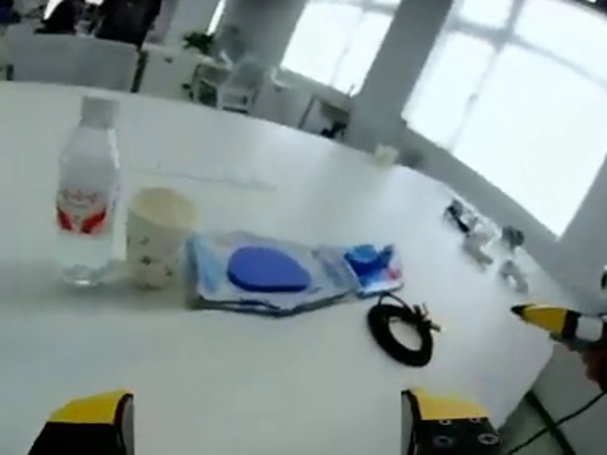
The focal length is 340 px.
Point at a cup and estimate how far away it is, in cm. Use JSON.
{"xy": [162, 214], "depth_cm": 30.6}
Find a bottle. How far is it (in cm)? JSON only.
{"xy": [87, 167], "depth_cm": 22.8}
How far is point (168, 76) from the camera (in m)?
2.782
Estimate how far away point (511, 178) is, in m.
1.897
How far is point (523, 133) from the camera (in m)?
1.762
